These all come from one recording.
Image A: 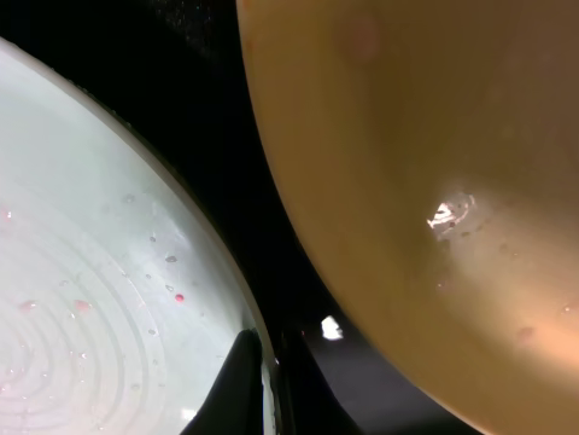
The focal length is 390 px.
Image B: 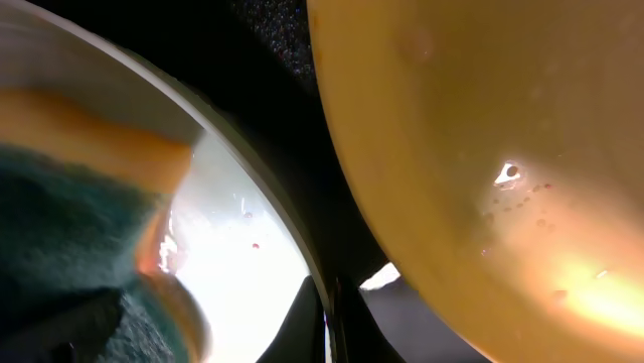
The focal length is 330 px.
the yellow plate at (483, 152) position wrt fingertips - 37 mm to the right, 46 mm up, 2 mm back
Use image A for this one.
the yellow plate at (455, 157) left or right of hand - right
